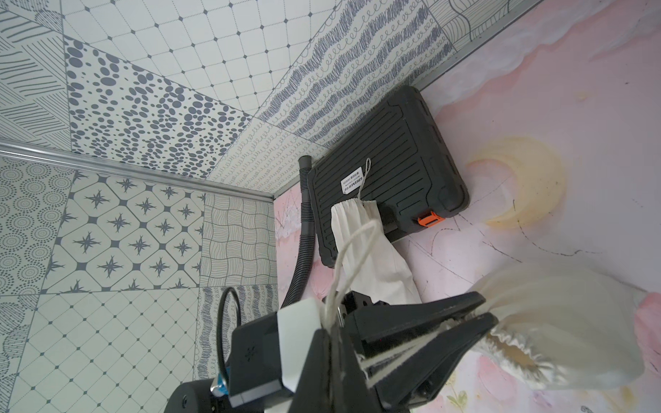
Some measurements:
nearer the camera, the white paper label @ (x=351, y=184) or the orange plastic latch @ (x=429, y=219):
The orange plastic latch.
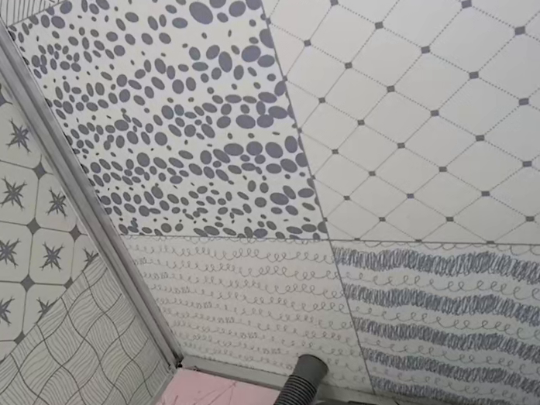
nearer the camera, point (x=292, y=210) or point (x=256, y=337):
Point (x=292, y=210).
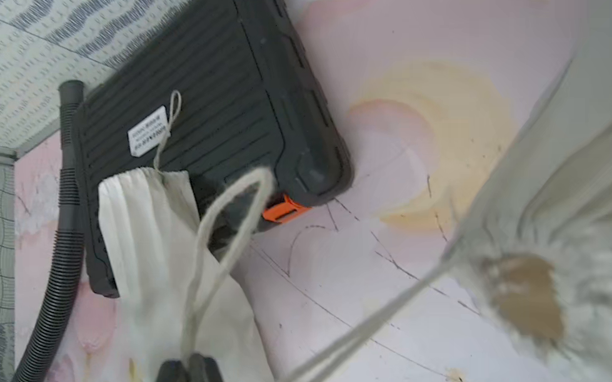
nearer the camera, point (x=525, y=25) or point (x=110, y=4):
Point (x=525, y=25).
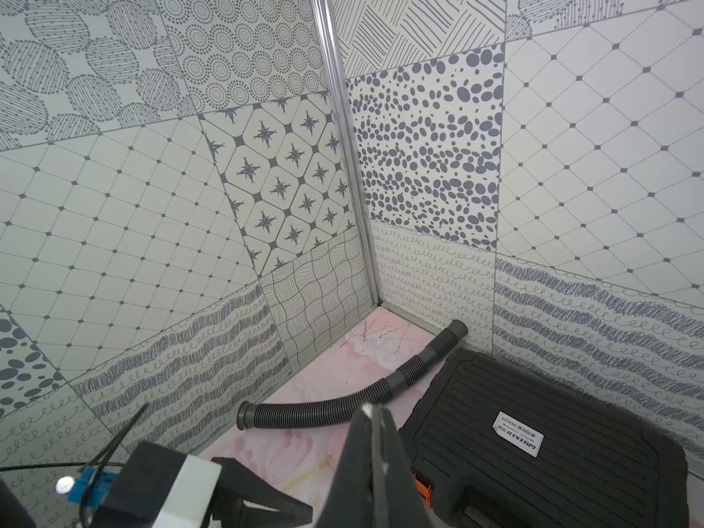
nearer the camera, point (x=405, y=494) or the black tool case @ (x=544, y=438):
Point (x=405, y=494).
